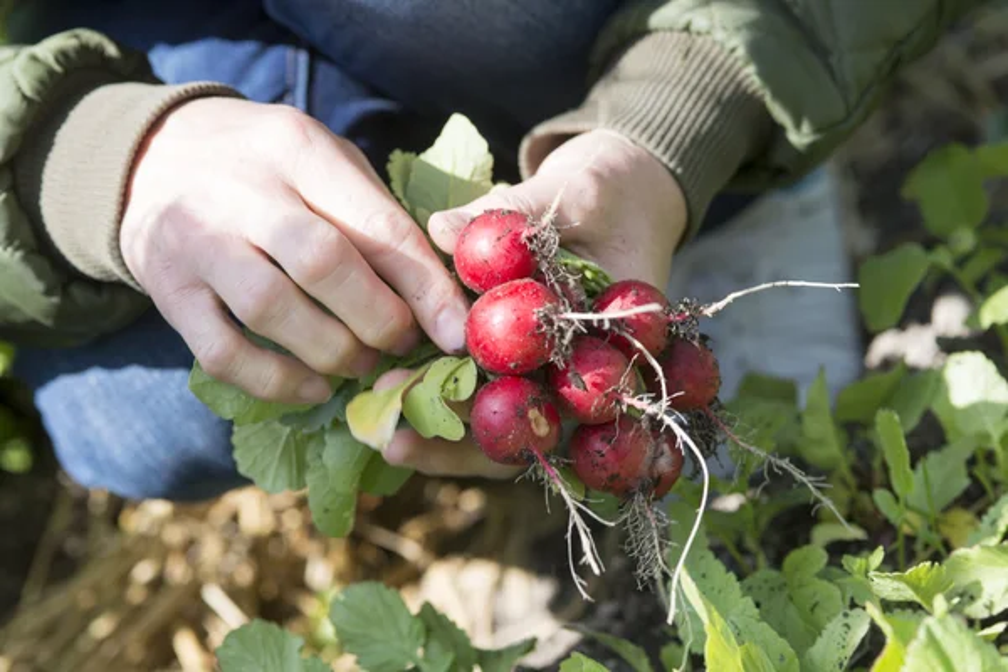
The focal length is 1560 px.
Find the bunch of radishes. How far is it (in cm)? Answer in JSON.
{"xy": [592, 380], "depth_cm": 46.9}
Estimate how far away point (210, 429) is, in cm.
61.2
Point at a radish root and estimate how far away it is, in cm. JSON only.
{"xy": [770, 286], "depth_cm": 49.0}
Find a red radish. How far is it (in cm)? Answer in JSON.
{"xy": [511, 328], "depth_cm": 46.1}
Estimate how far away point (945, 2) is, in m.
0.639
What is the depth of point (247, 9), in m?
0.626
